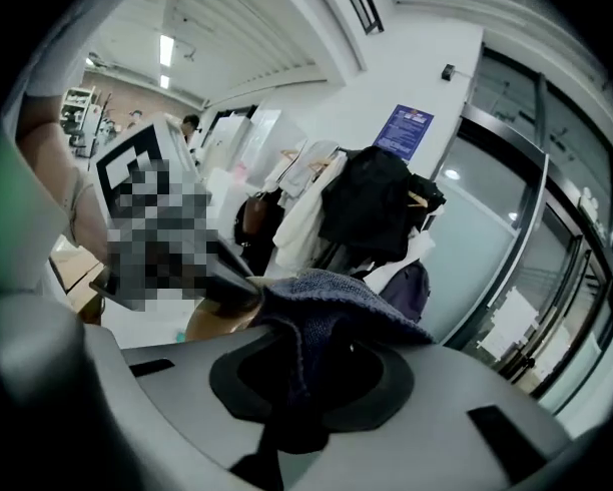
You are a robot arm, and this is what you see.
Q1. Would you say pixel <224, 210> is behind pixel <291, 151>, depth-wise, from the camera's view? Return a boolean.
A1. true

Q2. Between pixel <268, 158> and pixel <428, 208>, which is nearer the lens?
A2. pixel <428, 208>

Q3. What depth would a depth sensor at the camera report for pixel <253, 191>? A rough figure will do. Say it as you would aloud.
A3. forty-six inches

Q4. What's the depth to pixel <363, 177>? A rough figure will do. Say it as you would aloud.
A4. twenty-four inches

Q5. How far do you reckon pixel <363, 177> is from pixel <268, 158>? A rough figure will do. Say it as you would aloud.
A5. thirty-seven inches

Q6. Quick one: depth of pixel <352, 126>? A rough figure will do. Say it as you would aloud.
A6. thirty-nine inches

